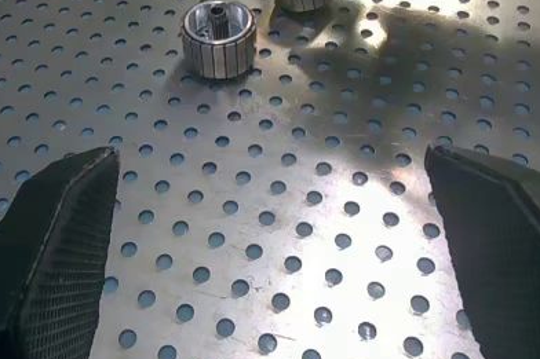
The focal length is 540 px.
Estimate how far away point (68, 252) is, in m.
0.074
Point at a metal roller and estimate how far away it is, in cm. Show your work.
Position in the image: (219, 28)
Edge pixels: (218, 0), (218, 77)
Size in pixels = 77 - 0 = 77 px
True size ~ 3.6 cm
Depth = focal length * true size / size in pixels = 540 * 3.6 / 77 = 25.2 cm
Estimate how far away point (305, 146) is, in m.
0.230
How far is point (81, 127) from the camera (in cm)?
24.7
